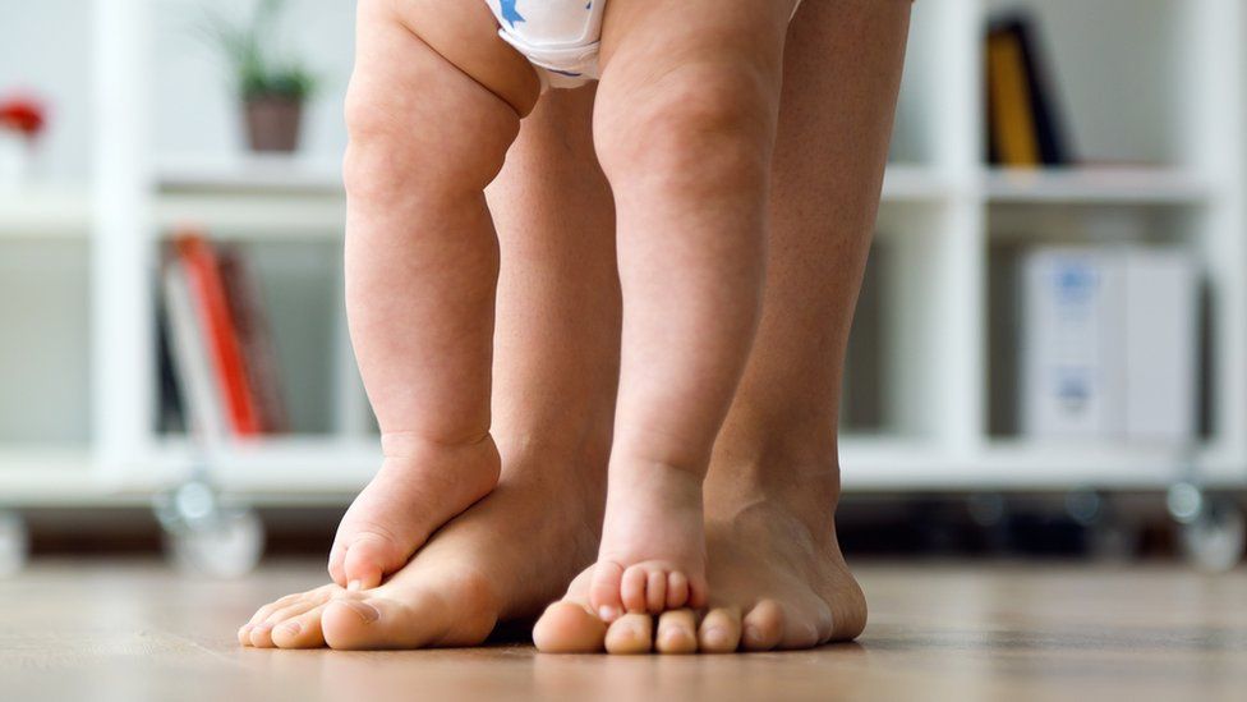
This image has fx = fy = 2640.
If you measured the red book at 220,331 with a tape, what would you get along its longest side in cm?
about 29 cm
